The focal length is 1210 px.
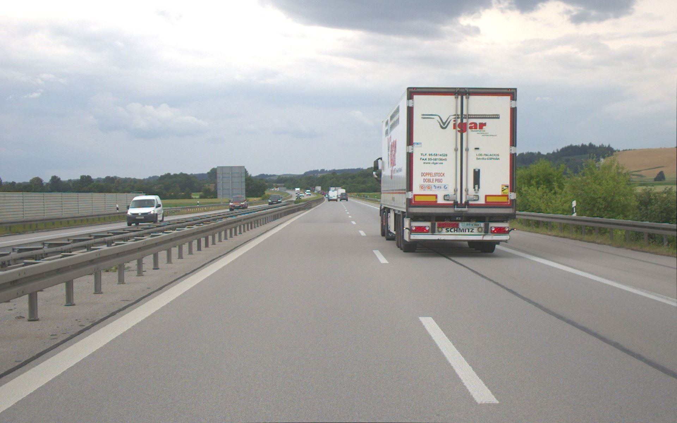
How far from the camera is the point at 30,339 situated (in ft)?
40.6

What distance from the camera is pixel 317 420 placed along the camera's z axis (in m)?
8.14

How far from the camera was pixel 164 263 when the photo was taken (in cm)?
2530

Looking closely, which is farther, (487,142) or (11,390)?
(487,142)

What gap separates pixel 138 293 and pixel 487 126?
11.8m

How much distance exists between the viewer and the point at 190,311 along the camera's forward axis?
15301 millimetres

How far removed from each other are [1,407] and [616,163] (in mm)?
41761

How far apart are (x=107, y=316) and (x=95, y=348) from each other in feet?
9.61

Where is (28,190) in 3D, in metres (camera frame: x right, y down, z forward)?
(-17.67, -0.97, 69.29)

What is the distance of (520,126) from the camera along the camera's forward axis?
27.4m

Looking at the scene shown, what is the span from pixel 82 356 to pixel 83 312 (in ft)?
14.0

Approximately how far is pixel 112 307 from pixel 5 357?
190 inches

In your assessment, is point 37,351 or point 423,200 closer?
point 37,351

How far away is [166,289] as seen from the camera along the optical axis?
1861 cm

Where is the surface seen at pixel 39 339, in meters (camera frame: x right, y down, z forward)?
(-3.03, 1.35, 12.36)

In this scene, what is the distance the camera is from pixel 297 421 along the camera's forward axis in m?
8.01

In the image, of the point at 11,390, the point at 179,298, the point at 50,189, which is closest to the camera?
the point at 11,390

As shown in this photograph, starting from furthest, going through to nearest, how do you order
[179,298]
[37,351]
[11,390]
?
[179,298], [37,351], [11,390]

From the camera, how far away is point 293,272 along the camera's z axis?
74.5 ft

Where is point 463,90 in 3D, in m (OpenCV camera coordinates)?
(3.08, -2.80, 29.32)

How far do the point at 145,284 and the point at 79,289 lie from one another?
3173 mm

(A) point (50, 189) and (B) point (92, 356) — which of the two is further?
(A) point (50, 189)

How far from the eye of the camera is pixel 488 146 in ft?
89.9
